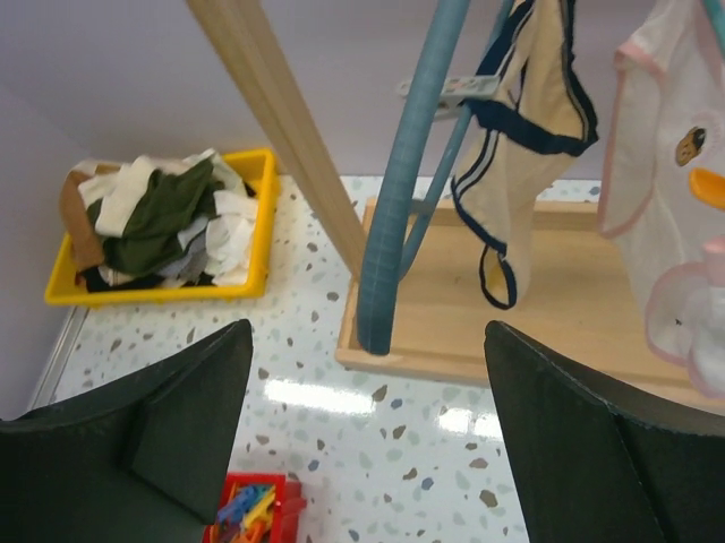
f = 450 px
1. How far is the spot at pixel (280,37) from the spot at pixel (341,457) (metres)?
About 0.513 metres
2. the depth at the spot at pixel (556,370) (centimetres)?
About 9.8 centimetres
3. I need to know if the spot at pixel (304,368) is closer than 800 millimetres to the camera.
Yes
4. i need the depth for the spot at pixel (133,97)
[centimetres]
About 65.9 centimetres
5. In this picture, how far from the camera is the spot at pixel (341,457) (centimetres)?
About 56.3 centimetres
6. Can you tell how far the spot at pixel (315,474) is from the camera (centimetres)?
About 56.2 centimetres
